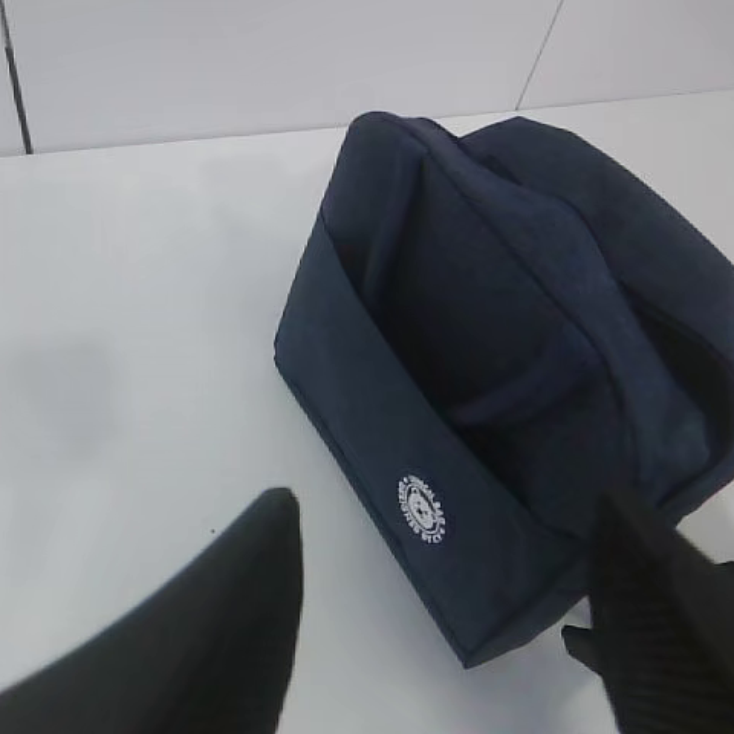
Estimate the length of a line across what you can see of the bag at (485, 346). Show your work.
True size ≈ 21.5 cm
Edge pixels: (341, 463), (664, 202)
Apparent size = √((664 - 341)² + (463 - 202)²) = 415 px
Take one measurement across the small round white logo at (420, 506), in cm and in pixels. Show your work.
True size ≈ 3.4 cm
Edge pixels: (405, 476), (438, 542)
Apparent size = √((438 - 405)² + (542 - 476)²) = 74 px
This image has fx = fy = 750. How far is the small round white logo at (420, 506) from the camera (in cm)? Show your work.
Distance from the camera = focal length · true size / apparent size = 750 · 3.4 / 74 = 34.5 cm
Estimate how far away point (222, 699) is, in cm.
8.2
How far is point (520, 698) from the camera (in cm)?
37.7
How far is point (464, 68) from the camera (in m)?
0.62
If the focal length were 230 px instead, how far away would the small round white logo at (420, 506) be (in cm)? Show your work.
Distance from the camera = focal length · true size / apparent size = 230 · 3.4 / 74 = 10.6 cm
